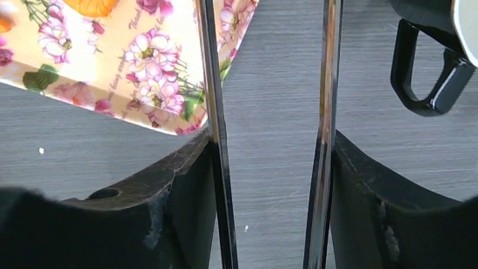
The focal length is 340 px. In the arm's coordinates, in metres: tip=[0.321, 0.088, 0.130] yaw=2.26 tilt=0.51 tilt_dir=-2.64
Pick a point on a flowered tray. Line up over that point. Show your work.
Flowered tray: at (128, 66)
Where the gripper would land: (260, 60)
Error right in the picture: about -0.095 m
Error up in the picture: about -0.001 m
Picture right, in the arm's axes = (cos(yaw), sin(yaw)) = (cos(2.26), sin(2.26)) = (-0.636, 0.772)
Picture up, in the arm's axes = (-sin(yaw), cos(yaw)) = (-0.772, -0.636)
Move = error right * picture right + error up * picture up = -0.095 * (-0.636, 0.772) + (-0.001) * (-0.772, -0.636) = (0.061, -0.073) m
New position = tip + move = (0.321, 0.088) + (0.061, -0.073) = (0.382, 0.015) m
Distance to move = sqrt(0.061^2 + (-0.073)^2) = 0.095 m
Lined up to begin with (within 0.02 m)? 0.095 >= 0.02, so no
